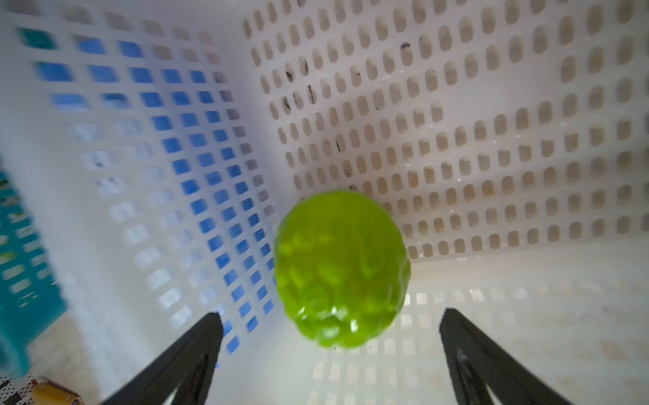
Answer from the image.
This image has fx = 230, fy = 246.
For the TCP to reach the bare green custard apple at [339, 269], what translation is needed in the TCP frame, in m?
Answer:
Looks like 0.005 metres right, 0.017 metres up and 0.014 metres forward.
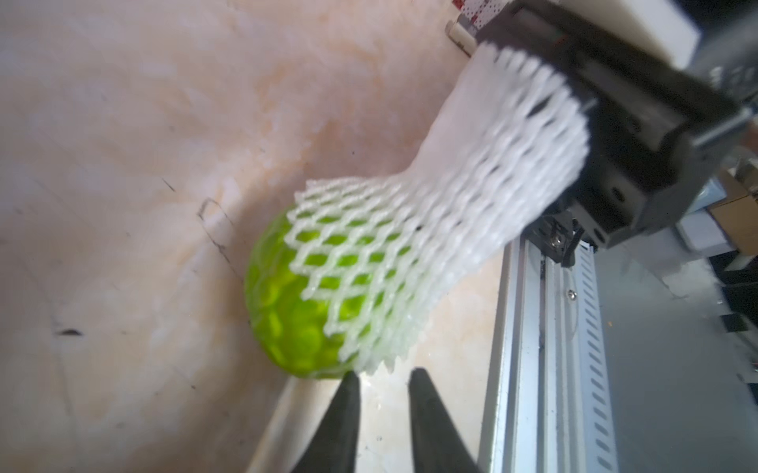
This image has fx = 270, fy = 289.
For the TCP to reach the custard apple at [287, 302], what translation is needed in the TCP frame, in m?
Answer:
Looks like 0.033 metres left, 0.028 metres up and 0.008 metres forward.
